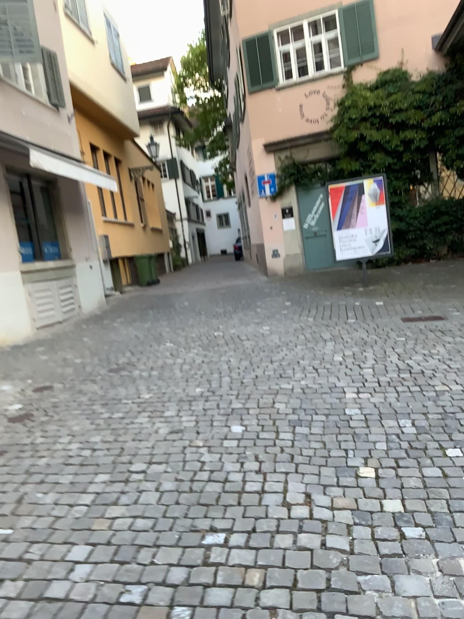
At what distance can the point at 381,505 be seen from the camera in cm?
243

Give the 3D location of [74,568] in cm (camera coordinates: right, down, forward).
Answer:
(-64, 109, 212)

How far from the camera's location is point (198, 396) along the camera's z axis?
4.14m

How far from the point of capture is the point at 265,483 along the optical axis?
268 centimetres

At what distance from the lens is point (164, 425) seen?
3.58m

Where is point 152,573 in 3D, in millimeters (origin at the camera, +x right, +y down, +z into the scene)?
(-309, 1061, 2031)

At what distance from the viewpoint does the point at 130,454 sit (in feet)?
10.3

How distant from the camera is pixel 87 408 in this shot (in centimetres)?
412

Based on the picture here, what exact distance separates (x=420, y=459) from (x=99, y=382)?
2960mm

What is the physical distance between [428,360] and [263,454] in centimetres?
223

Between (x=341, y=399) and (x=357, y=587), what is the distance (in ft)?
6.66

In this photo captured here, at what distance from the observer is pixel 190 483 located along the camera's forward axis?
2729 millimetres

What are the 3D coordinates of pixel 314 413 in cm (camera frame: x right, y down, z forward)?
(58, 77, 359)

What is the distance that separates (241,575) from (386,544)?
62 cm

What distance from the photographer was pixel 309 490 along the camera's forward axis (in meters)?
2.58

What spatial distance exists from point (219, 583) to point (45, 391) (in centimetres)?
321

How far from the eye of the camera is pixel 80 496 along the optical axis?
2.70 metres
